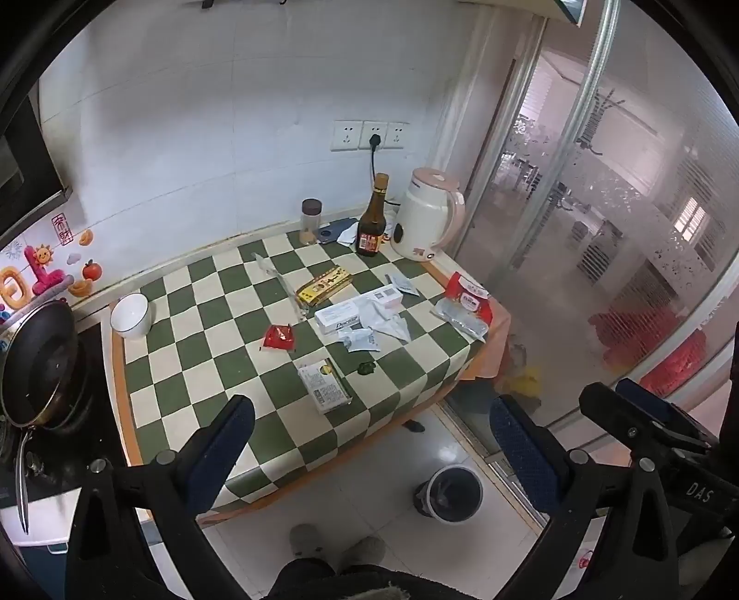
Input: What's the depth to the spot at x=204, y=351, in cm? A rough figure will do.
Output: Approximately 52 centimetres.
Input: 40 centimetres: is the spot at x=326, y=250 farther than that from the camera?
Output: Yep.
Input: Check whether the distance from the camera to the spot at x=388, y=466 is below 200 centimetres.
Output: Yep.
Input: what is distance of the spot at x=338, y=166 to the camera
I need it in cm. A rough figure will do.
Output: Approximately 74 centimetres.
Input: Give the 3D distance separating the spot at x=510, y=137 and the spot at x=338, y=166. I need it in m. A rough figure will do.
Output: Approximately 0.51 metres.
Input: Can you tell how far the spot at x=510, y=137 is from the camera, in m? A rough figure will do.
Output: Approximately 0.63 metres.
